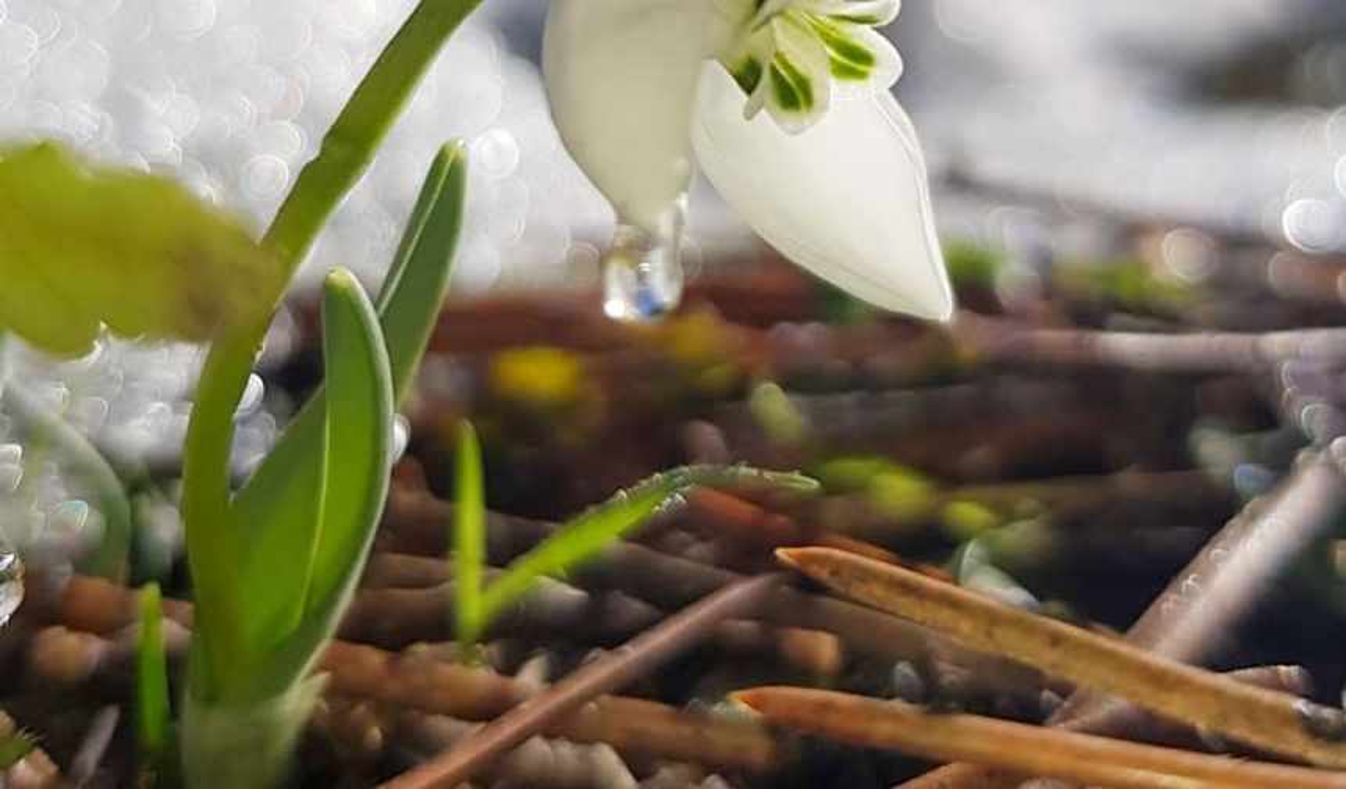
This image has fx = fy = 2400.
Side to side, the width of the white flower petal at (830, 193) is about 11mm.
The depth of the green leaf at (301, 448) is 139mm.
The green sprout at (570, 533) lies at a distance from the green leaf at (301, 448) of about 19mm.
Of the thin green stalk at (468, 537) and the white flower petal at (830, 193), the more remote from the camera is the thin green stalk.
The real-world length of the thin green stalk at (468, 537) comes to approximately 16mm.
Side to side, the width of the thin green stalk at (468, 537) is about 2mm.
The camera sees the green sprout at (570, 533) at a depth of 150mm.
